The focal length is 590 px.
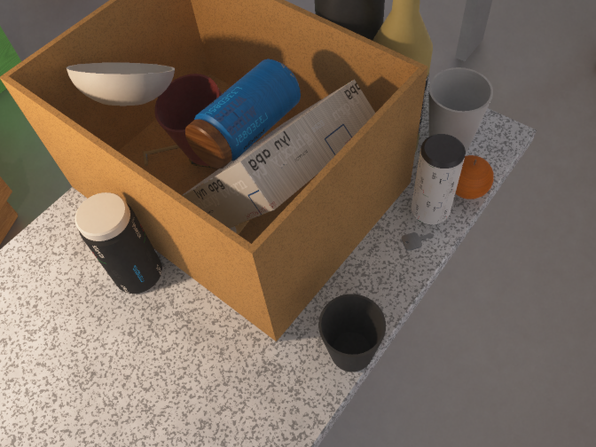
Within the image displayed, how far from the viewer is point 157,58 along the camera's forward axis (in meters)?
0.870

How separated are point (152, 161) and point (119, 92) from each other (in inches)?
8.26

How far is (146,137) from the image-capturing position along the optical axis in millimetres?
917

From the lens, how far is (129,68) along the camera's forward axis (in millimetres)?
790

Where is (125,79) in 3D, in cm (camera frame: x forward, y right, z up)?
(67.8, -19.9, 16.7)

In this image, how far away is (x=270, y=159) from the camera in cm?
59.8

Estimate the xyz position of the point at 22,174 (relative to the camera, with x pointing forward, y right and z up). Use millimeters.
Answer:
(2058, -962, 172)

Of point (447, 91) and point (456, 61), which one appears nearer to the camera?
point (447, 91)

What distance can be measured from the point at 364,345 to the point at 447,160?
0.241 metres

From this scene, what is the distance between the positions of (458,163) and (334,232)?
16.8 centimetres

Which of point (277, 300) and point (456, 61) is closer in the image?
point (277, 300)

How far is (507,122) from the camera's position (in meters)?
0.886

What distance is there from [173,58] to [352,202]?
15.80 inches

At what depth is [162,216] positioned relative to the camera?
0.656m

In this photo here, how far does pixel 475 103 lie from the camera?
823mm

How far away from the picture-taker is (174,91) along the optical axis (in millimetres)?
774

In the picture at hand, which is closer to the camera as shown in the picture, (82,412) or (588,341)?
(82,412)
